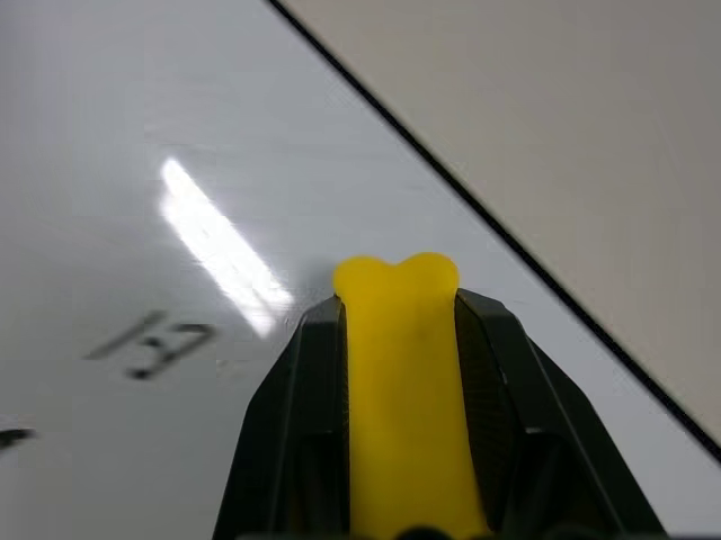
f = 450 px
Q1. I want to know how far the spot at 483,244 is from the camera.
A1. 0.129 metres

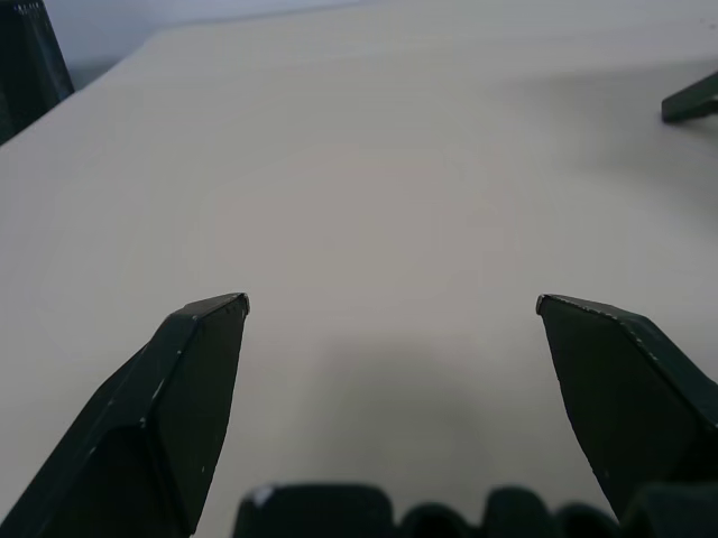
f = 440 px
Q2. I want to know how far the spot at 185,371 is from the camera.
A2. 0.068 metres

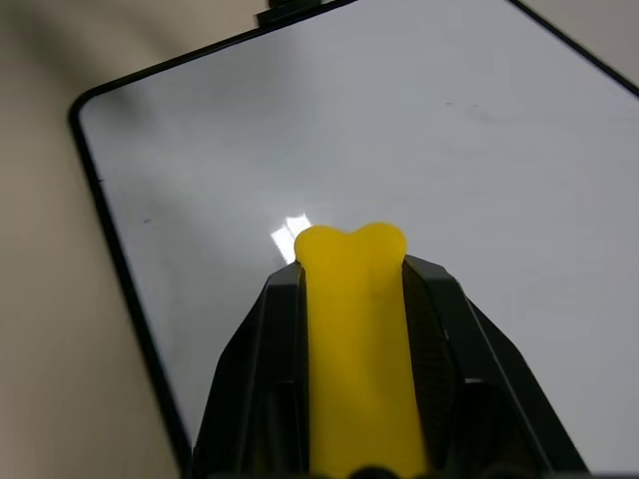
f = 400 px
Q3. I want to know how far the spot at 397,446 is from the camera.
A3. 0.073 metres

